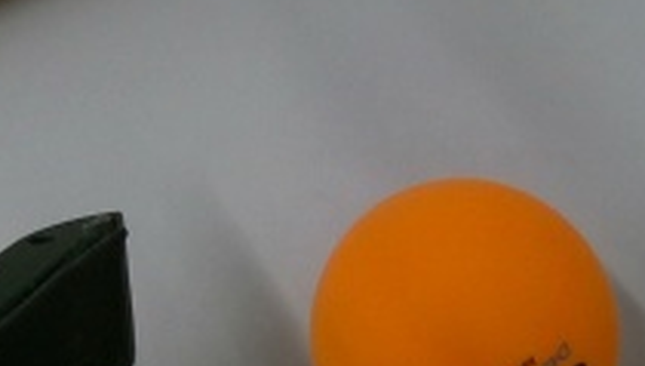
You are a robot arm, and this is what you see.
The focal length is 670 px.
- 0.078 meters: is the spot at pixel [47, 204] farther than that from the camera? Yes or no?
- yes
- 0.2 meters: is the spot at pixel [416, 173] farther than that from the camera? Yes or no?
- no
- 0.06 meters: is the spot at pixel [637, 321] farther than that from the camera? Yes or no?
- yes
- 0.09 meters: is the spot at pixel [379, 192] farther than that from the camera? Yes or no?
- yes
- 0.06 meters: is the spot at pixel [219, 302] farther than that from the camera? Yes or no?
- yes
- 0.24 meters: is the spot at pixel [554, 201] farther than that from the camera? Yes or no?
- no
